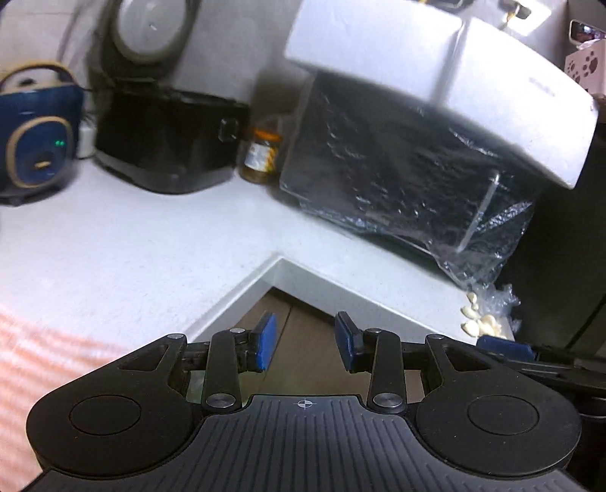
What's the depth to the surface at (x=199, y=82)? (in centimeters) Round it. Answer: 65
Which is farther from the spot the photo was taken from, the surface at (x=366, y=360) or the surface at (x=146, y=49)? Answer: surface at (x=146, y=49)
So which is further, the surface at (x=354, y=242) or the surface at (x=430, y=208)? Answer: surface at (x=354, y=242)
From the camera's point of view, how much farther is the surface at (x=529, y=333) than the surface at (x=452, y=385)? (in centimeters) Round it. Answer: 31
